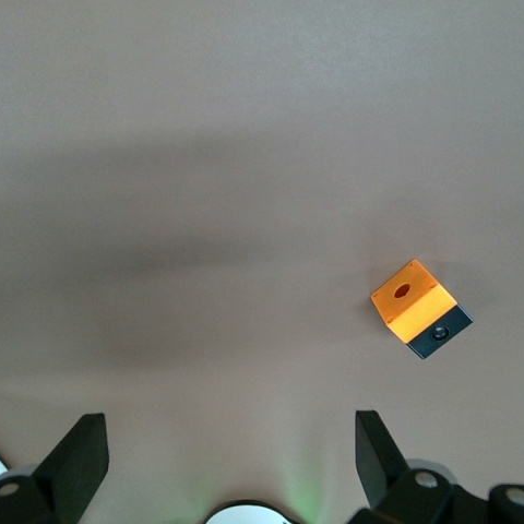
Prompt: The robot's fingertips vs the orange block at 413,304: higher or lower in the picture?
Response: lower

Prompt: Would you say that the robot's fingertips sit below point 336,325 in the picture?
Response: yes

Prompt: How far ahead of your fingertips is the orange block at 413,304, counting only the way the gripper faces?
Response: 0.283 metres

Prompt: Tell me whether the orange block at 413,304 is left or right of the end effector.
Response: right

